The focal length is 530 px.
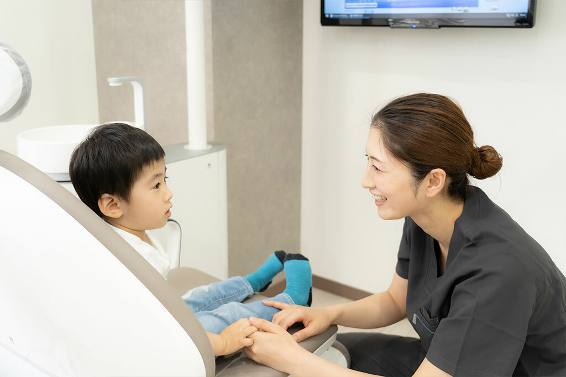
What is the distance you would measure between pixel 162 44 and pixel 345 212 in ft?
3.75

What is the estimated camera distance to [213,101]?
2154 mm

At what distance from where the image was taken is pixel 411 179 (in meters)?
1.18

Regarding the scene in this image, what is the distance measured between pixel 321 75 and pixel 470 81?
0.70 m

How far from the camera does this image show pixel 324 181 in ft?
8.64

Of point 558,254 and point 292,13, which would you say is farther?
point 292,13

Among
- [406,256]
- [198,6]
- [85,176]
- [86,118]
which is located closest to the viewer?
[85,176]

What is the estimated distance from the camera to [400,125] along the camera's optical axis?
1161 millimetres

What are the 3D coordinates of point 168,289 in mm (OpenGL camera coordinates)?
(-183, -161, -849)

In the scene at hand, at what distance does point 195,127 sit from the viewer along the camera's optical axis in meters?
2.00

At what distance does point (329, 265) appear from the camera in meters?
2.74

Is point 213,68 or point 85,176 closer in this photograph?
point 85,176

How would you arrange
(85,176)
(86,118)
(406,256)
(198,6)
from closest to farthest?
(85,176) → (406,256) → (198,6) → (86,118)

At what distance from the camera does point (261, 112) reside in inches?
94.6

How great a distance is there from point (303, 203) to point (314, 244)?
222mm

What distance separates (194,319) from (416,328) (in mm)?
679

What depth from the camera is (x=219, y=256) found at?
2.14m

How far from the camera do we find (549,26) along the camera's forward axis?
1.88 metres

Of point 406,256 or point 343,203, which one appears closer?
point 406,256

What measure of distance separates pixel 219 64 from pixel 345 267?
3.90 feet

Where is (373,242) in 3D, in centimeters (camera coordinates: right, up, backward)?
(43, -26, -253)

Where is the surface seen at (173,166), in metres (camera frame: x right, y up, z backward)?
(-0.38, 0.07, -1.83)

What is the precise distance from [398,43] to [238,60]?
0.68m
